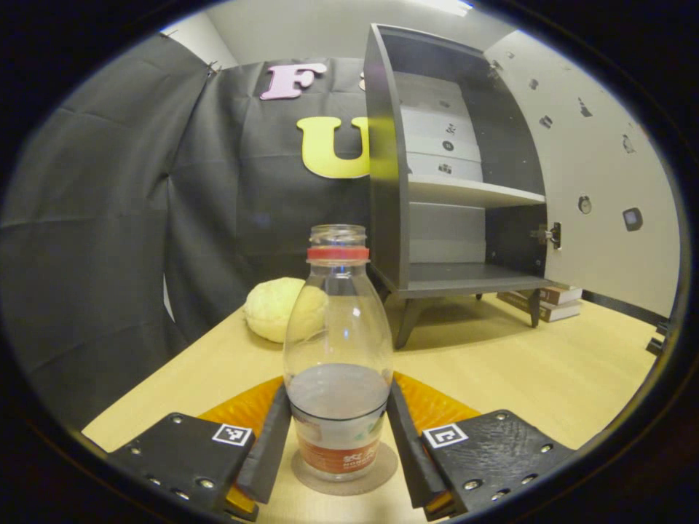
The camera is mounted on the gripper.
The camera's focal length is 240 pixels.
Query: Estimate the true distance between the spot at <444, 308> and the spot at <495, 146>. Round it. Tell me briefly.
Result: Roughly 23 inches.
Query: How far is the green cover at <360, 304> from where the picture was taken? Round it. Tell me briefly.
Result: This photo doesn't show any green cover.
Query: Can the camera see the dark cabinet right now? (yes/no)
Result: yes
